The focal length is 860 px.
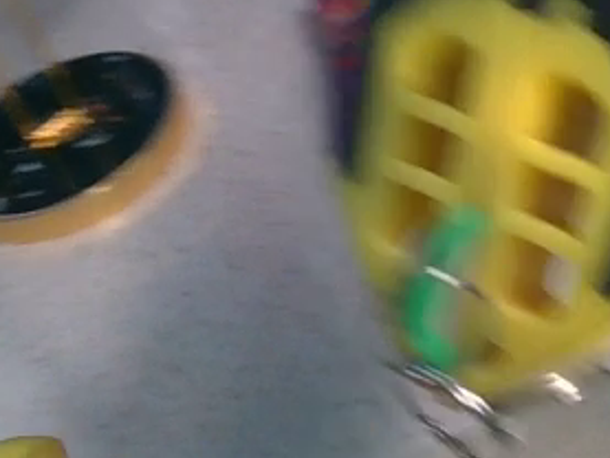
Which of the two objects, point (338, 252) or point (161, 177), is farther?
point (161, 177)

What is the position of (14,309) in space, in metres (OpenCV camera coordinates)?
(-0.150, 0.041, 0.461)

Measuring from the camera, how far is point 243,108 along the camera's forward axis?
0.527m

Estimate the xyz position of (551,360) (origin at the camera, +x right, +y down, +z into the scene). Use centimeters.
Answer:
(3.4, 1.8, 11.8)

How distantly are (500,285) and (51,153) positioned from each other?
0.434 metres

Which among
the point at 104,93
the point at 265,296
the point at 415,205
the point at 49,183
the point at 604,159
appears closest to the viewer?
the point at 604,159

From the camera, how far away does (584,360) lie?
11.7 centimetres

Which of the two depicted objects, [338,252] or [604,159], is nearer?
[604,159]

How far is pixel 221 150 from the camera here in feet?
1.658

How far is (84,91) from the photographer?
0.550 meters

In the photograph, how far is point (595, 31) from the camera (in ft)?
0.336

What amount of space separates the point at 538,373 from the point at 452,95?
0.042 meters

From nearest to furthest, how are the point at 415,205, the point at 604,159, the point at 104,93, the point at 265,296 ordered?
the point at 604,159 < the point at 415,205 < the point at 265,296 < the point at 104,93

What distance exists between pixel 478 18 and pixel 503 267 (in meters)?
0.035

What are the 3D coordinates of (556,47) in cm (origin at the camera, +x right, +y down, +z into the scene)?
(3.2, -2.3, 10.5)

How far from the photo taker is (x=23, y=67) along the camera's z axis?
0.635 m

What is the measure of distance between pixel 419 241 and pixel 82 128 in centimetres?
42.7

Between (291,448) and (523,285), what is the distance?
25.2 centimetres

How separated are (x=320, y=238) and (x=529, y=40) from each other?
32.8 cm

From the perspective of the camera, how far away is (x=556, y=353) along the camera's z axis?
0.385 feet

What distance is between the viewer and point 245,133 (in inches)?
20.09

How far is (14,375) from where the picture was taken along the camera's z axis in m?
0.429

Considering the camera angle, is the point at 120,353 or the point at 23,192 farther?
the point at 23,192
